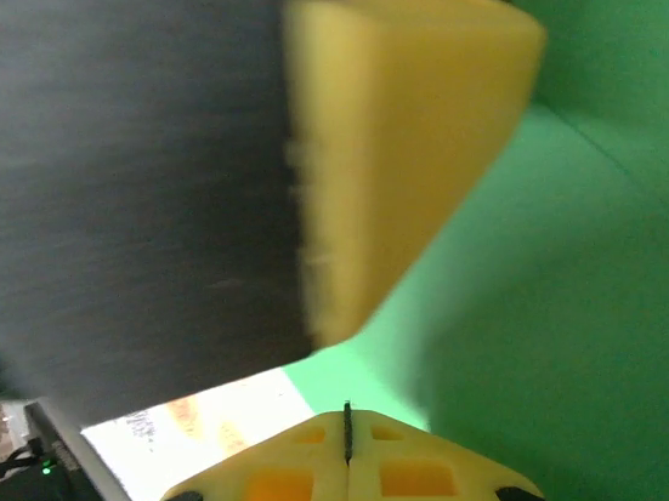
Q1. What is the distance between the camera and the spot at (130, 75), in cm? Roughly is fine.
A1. 3 cm.

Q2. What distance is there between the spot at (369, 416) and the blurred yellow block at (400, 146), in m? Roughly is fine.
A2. The distance is about 0.06 m.

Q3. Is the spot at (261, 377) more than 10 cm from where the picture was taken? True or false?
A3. true

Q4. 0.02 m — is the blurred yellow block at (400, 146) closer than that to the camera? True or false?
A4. false

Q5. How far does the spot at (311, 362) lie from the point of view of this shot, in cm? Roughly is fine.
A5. 12 cm or so.

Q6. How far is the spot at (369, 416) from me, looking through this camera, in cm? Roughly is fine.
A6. It's about 9 cm away.

